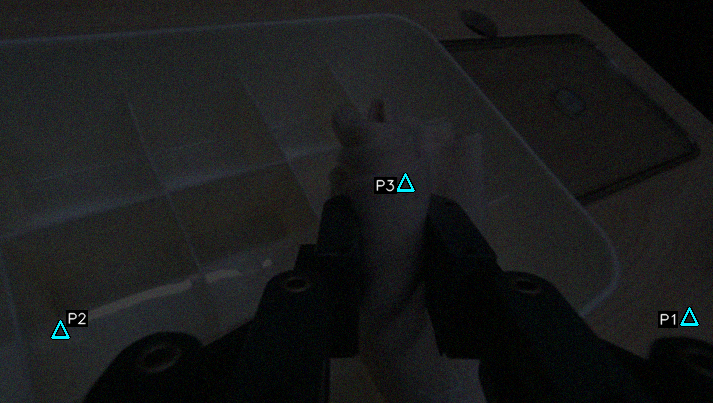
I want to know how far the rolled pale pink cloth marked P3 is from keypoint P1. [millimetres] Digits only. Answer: 325
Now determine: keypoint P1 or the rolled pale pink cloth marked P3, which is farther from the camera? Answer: keypoint P1
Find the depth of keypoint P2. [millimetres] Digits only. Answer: 162
